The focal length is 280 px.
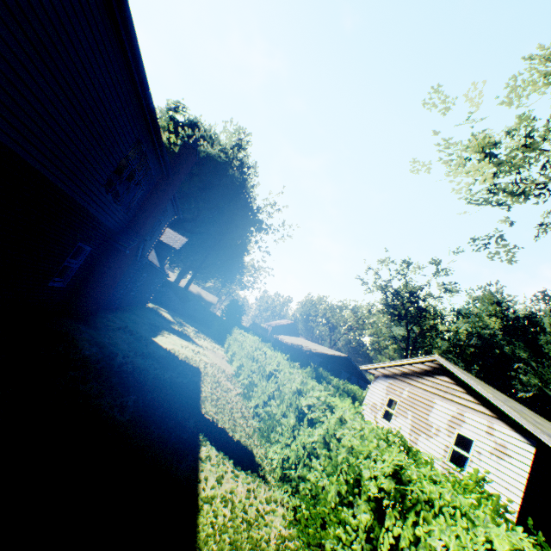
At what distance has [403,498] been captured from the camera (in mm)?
4164

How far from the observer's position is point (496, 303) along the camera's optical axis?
199 ft

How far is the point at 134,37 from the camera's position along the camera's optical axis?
5.68 meters

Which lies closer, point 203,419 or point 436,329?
point 203,419

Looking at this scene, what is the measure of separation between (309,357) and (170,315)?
21.4 m

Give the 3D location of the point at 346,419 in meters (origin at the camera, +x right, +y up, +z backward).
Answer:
(1.65, -3.36, -6.41)

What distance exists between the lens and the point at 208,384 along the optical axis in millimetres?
11266

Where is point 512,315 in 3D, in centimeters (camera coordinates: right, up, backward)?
(5505, -929, -6394)

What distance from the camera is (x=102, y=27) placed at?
538 cm

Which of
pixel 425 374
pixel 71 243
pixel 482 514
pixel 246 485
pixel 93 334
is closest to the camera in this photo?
pixel 482 514

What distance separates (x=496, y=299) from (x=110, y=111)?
73860 millimetres

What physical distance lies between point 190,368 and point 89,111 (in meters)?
9.93

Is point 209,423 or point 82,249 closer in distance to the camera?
point 209,423

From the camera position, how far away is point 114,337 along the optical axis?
34.5 feet

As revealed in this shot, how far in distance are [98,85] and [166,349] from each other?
10.7 metres

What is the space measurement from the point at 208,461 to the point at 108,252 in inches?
338

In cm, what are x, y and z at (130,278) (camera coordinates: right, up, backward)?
(-853, -18, -1620)

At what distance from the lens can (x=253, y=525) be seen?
4.80 m

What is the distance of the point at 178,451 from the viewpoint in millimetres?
5656

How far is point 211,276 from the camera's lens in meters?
75.2

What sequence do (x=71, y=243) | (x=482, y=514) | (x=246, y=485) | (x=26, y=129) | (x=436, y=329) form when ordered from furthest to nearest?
1. (x=436, y=329)
2. (x=71, y=243)
3. (x=246, y=485)
4. (x=26, y=129)
5. (x=482, y=514)

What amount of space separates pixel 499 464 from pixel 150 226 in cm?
1770

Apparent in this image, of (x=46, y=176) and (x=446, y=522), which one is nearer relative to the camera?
(x=446, y=522)
